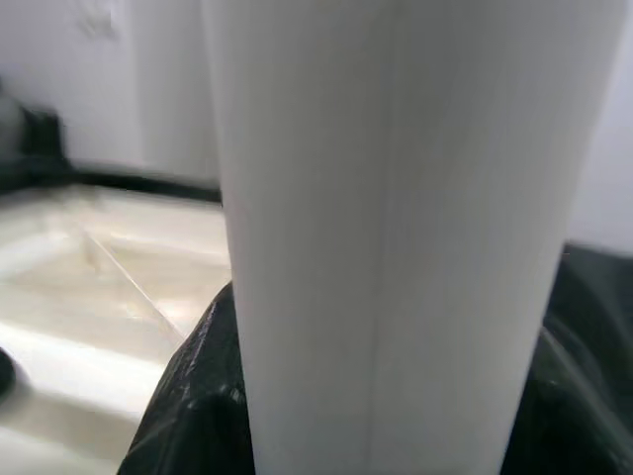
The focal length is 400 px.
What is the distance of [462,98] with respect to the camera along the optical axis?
0.146ft

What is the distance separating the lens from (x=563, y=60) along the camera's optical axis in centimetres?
4.5

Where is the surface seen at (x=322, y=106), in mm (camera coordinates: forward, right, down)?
(47, 1, -15)

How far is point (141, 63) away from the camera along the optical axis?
83.1 centimetres

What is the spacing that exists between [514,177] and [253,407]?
48mm

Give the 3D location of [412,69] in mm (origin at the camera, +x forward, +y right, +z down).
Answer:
(44, 10, -18)

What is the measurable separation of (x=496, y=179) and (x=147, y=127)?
946 millimetres

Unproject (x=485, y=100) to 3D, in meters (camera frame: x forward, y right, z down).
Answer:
(0.045, 0.019, -0.015)

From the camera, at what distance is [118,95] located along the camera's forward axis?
848 millimetres

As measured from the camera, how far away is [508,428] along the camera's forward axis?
0.198 ft

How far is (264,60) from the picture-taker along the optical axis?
0.048m

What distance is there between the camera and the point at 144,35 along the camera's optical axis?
0.813 meters

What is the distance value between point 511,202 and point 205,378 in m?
0.049

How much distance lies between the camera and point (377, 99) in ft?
0.148

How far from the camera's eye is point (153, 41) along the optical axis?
81.9 centimetres

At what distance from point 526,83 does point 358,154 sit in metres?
0.020

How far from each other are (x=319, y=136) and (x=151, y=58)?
3.027 ft
